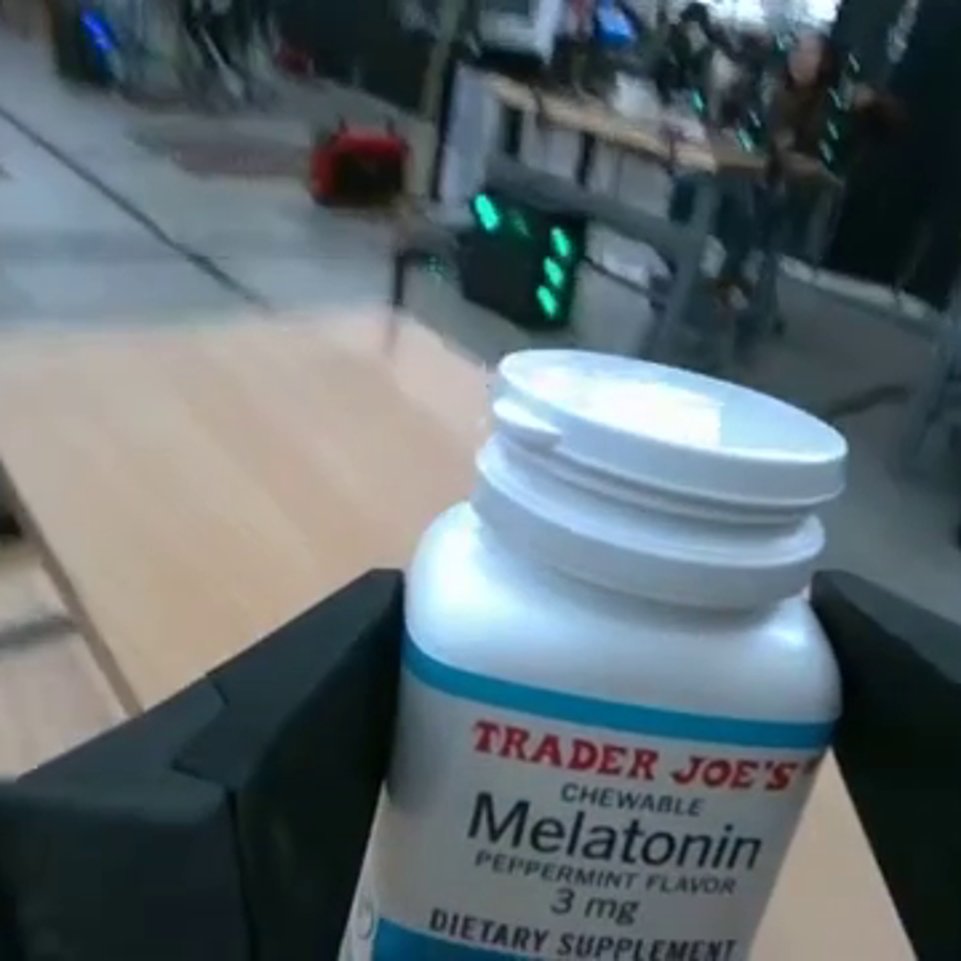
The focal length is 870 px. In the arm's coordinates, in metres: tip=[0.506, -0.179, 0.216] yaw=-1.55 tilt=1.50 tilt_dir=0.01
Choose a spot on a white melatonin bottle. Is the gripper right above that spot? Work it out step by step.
White melatonin bottle: pixel (615, 695)
Where the gripper would land: (610, 628)
Error right in the picture ≈ -0.003 m
Error up in the picture ≈ -0.022 m
Picture right, in the arm's axes = (cos(yaw), sin(yaw)) = (cos(-1.55), sin(-1.55)) = (0.021, -1.000)
Picture up, in the arm's axes = (-sin(yaw), cos(yaw)) = (1.000, 0.021)
Move = error right * picture right + error up * picture up = -0.003 * (0.021, -1.000) + (-0.022) * (1.000, 0.021) = (-0.022, 0.003) m
Target = tip + move = (0.506, -0.179) + (-0.022, 0.003) = (0.484, -0.176) m
Distance to move = sqrt((-0.022)^2 + 0.003^2) = 0.022 m
Lined up (within 0.02 m)? 0.022 >= 0.02, so no
